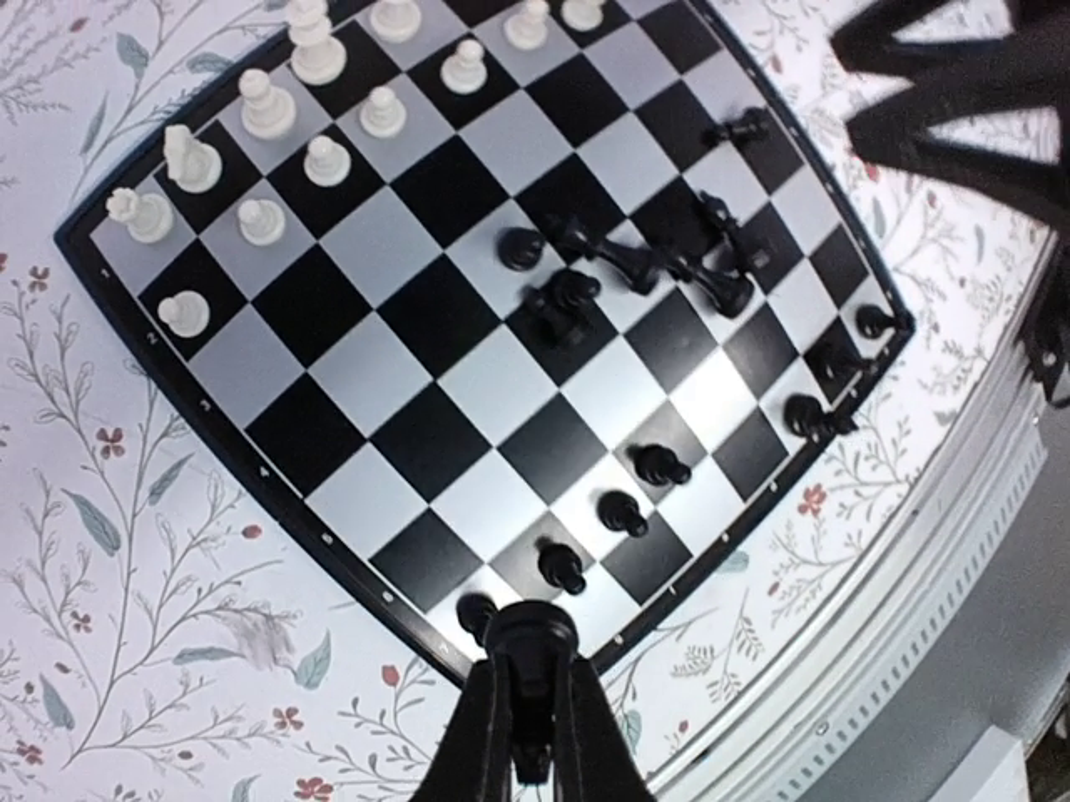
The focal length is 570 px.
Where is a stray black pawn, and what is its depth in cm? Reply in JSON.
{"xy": [619, 510], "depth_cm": 21.1}
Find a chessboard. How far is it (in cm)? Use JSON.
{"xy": [370, 371], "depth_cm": 19.1}
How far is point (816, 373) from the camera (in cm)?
23.6
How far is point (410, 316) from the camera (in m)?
0.19
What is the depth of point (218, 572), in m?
0.20
